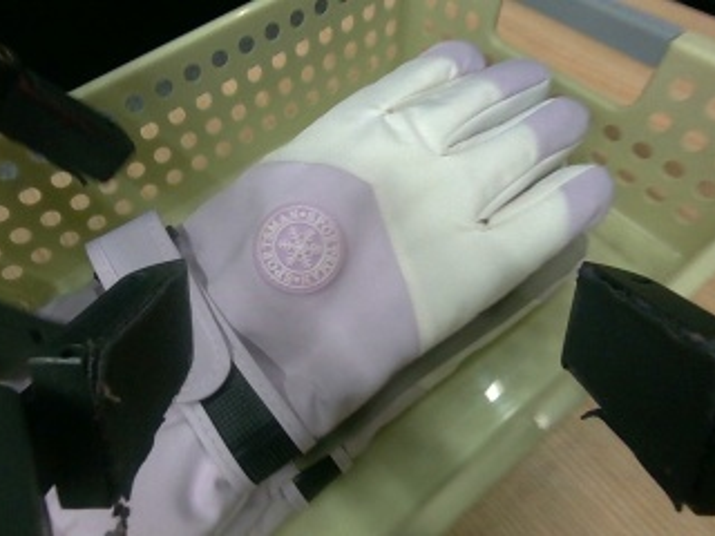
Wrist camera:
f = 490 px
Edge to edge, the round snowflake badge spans 0.028 meters.
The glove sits 0.158 meters from the camera.
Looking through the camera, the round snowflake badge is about 0.156 meters away.
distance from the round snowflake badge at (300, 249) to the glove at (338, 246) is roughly 0.012 meters
